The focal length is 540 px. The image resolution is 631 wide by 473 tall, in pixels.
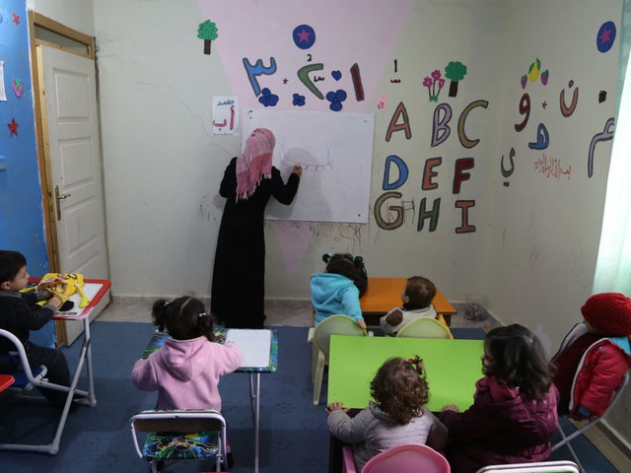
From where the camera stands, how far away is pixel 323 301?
308 cm

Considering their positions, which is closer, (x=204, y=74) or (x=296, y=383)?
(x=296, y=383)

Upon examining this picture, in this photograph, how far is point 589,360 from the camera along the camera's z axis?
7.54 ft

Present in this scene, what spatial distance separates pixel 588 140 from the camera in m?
3.09

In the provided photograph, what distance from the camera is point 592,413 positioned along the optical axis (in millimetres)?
2302

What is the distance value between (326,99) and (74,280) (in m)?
2.32

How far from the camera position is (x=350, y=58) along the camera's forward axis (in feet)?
13.4

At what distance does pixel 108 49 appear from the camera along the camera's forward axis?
403cm

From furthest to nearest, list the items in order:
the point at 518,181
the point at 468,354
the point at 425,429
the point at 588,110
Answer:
the point at 518,181 > the point at 588,110 > the point at 468,354 > the point at 425,429

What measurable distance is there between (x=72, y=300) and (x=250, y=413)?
114 centimetres

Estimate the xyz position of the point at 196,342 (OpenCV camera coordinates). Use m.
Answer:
(-0.46, 0.41, 2.06)

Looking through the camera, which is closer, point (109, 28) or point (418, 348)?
point (418, 348)

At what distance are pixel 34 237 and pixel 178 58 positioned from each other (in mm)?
1731

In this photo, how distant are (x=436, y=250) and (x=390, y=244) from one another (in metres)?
0.38

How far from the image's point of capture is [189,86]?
13.5 ft

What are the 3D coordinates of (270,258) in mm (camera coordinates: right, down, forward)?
(-372, 184, 4461)

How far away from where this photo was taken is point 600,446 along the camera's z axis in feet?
9.16

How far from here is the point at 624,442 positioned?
2.75m

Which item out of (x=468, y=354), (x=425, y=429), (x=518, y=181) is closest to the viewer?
(x=425, y=429)

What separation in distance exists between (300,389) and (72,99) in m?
2.47

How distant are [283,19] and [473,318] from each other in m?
2.79

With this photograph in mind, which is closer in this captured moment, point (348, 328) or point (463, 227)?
point (348, 328)

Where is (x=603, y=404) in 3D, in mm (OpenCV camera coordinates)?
(1197, 698, 2274)
